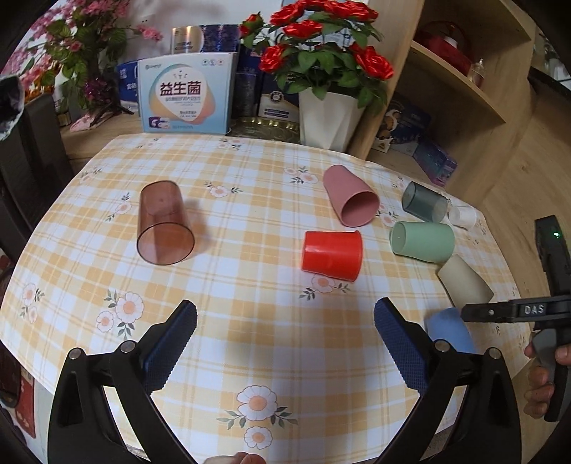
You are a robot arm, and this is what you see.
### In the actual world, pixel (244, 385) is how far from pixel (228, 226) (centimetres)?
21.1 centimetres.

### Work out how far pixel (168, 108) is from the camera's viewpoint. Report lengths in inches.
18.6 inches.

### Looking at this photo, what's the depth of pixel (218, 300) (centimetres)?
23.3 centimetres.

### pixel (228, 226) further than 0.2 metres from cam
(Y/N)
Y.

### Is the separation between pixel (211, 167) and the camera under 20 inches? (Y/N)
Y.

